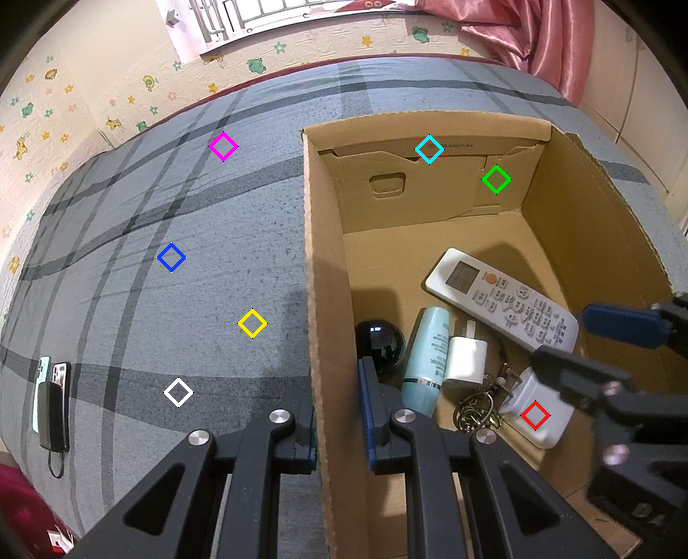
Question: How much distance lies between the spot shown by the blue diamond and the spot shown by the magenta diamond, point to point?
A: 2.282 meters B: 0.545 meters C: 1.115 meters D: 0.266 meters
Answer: D: 0.266 meters

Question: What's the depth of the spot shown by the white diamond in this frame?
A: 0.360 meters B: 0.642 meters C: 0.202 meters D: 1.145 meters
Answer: C: 0.202 meters

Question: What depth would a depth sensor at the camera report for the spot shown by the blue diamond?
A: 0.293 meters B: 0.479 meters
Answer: A: 0.293 meters

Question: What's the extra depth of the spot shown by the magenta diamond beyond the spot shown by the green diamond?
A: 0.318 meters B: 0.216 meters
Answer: B: 0.216 meters

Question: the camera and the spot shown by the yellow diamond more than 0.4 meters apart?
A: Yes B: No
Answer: B: No

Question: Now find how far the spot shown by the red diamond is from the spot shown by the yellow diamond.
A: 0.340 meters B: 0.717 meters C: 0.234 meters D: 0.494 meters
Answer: C: 0.234 meters

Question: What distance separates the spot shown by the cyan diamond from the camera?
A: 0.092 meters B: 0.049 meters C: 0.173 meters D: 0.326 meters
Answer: C: 0.173 meters

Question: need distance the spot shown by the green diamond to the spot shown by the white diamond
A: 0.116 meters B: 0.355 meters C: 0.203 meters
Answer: B: 0.355 meters

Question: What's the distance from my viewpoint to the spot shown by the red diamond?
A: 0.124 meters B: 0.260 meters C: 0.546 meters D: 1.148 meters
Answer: A: 0.124 meters

